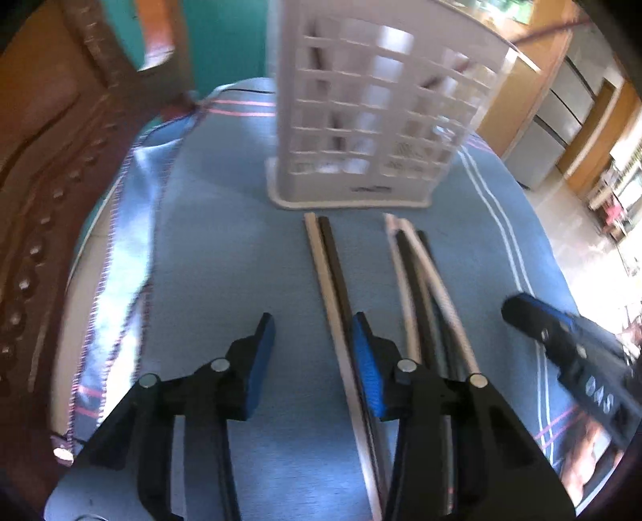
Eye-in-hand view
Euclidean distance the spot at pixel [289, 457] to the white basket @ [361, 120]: 17.1 cm
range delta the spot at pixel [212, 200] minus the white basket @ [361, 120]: 4.1 cm
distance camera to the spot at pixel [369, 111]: 10.5 cm
